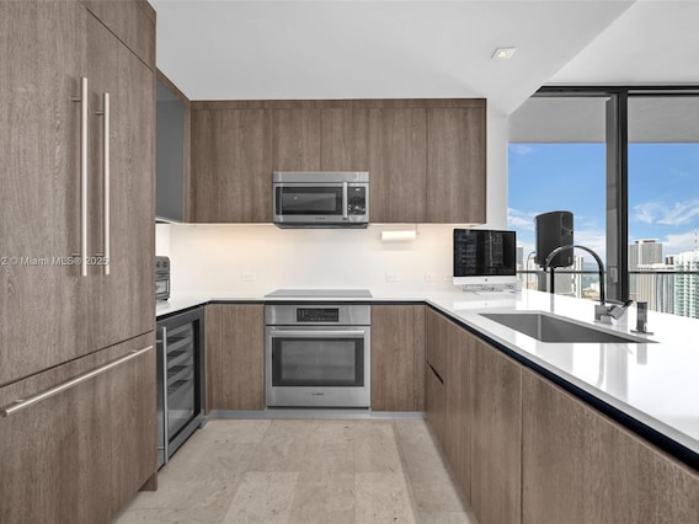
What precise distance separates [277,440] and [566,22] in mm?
2935

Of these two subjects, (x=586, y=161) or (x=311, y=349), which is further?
(x=586, y=161)

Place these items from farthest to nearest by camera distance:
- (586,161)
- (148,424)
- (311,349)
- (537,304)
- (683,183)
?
(586,161)
(683,183)
(311,349)
(537,304)
(148,424)

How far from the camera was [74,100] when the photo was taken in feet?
4.77

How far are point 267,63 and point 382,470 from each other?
2.56m

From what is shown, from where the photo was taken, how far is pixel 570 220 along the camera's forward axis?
3300 millimetres

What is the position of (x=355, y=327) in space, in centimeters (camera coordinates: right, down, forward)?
(4, 48, 308)

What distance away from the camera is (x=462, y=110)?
3362 mm

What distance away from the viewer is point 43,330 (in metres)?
1.32

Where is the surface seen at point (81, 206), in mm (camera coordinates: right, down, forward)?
(-940, -197, 1467)

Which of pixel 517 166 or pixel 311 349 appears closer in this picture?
pixel 311 349

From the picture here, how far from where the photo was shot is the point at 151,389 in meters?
2.04

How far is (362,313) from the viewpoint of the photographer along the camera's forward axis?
3.08m

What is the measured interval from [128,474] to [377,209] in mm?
2376

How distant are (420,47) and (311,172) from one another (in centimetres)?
124

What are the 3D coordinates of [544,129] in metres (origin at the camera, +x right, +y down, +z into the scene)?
(2.09, -1.42, 4.53)

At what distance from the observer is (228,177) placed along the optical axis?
3385 mm

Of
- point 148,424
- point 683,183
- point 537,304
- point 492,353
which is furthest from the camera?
point 683,183

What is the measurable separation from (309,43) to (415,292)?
6.68 feet

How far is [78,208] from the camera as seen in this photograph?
147 cm

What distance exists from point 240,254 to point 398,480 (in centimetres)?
226

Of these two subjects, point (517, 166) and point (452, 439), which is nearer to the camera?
point (452, 439)

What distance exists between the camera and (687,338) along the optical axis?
4.42 ft
